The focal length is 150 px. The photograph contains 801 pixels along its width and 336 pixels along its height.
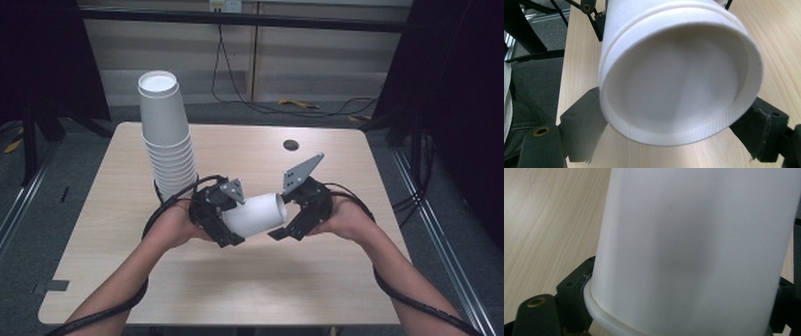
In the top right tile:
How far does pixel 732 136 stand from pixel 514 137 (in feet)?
1.295

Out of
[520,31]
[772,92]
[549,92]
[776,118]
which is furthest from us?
[520,31]

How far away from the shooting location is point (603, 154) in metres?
0.208

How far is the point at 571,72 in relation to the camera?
0.877 ft

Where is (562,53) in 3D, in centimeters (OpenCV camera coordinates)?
(-28.3, -9.5, 47.7)

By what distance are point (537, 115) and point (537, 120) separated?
1.0cm

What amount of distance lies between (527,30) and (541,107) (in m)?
0.278

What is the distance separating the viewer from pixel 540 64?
35.5 centimetres

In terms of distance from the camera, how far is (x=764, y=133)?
69 millimetres

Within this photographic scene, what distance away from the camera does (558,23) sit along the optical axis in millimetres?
1230

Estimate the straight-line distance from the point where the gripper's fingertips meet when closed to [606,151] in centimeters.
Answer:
14.9

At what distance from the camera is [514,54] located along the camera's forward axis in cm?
109.8

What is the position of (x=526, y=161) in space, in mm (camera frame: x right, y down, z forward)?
(-40, 24, 48)

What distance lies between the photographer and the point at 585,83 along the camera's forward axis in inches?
10.08

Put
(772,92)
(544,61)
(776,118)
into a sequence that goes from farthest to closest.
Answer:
(544,61) > (772,92) > (776,118)

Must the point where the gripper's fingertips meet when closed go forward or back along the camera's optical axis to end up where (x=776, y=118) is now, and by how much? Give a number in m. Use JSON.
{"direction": "back", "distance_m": 0.047}

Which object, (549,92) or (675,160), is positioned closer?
(675,160)

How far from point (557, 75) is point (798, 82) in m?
0.451

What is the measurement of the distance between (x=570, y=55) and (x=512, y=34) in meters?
0.307

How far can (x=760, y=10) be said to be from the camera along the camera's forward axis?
0.975ft

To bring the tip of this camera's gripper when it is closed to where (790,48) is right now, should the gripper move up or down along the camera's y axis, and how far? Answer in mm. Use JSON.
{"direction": "up", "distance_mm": 66}

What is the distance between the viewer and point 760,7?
0.983 feet

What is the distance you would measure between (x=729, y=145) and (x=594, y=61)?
0.253m

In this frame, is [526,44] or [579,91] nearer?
[579,91]

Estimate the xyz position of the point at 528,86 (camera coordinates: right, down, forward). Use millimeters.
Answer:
(-268, 7, 328)

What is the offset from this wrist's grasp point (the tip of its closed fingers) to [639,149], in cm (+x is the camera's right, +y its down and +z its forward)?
(-2.6, 8.4, 9.6)

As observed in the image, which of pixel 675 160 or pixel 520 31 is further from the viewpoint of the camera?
pixel 520 31
